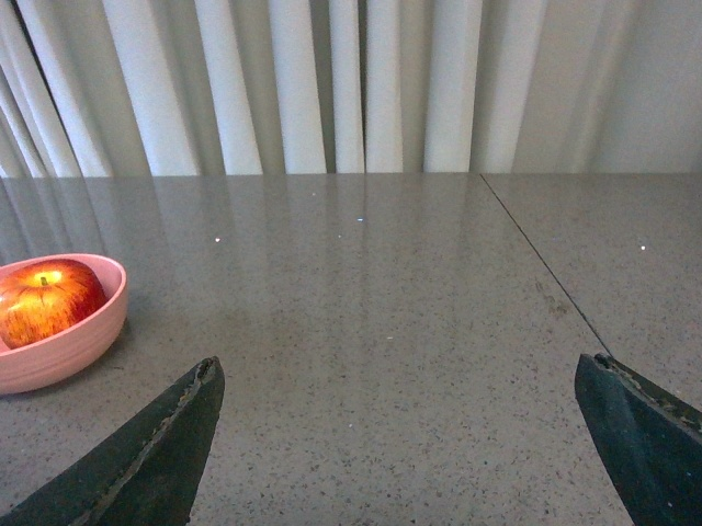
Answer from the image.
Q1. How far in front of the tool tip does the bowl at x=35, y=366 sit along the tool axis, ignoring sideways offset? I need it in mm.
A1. 138 millimetres

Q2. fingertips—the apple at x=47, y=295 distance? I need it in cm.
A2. 31.6 centimetres

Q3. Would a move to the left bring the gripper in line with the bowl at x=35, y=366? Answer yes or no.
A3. yes

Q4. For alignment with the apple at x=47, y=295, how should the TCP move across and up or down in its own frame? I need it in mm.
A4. 231 millimetres to the left and 106 millimetres down

